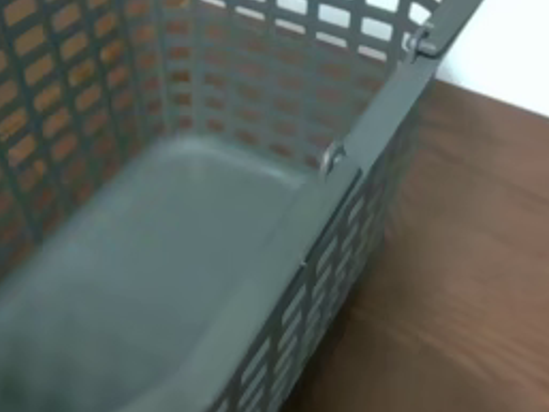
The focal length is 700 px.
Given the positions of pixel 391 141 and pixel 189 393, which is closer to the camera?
pixel 189 393

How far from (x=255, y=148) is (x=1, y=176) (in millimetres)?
223

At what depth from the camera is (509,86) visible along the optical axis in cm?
74.4

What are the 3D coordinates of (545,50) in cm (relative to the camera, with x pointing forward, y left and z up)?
(69.6, -27.8, 16.0)

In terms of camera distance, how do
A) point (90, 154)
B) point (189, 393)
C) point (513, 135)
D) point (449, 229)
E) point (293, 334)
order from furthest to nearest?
point (513, 135), point (449, 229), point (90, 154), point (293, 334), point (189, 393)

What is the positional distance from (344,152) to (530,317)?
0.354 meters

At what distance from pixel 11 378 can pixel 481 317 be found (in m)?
0.356

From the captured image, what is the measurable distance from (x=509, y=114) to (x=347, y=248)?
0.435 metres

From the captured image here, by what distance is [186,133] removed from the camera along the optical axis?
0.647 metres

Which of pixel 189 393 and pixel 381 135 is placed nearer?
pixel 189 393

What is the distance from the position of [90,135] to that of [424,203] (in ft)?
0.989

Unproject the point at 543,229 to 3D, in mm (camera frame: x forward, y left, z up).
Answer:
(620, -247, -21)

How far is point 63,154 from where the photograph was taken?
54.0 centimetres

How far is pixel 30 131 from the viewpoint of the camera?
1.651ft

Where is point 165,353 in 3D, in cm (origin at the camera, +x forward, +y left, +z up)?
(49.7, 7.7, -10.5)

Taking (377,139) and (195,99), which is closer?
(377,139)

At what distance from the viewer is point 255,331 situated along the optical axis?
21.3 centimetres

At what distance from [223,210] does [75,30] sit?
7.21 inches

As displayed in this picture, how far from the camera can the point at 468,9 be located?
352mm

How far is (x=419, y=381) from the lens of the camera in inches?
20.16

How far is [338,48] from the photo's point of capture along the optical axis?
0.526m

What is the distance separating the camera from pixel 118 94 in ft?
1.903

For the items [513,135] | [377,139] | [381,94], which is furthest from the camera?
[513,135]
